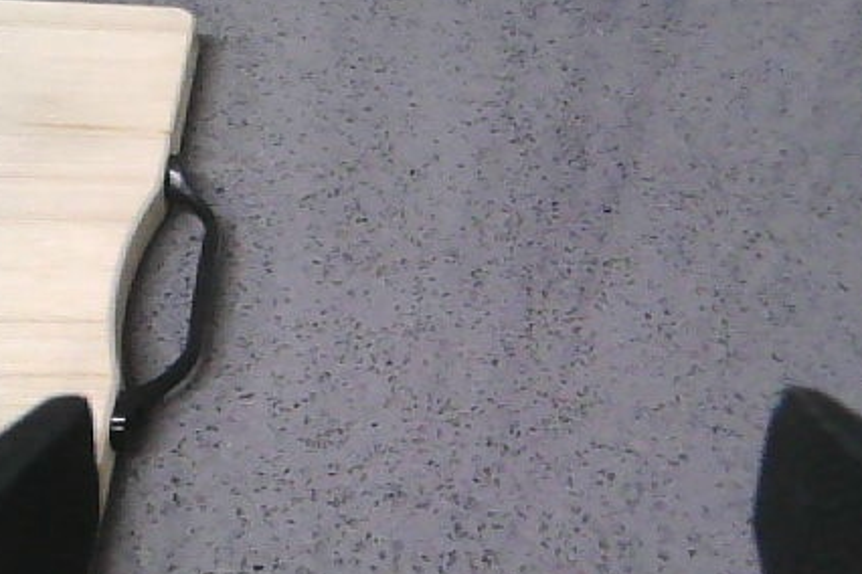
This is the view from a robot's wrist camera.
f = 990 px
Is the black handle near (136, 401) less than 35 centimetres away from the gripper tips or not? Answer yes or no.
yes
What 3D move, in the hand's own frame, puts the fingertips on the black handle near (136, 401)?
left: 9.1 centimetres, down: 9.1 centimetres, forward: 15.8 centimetres
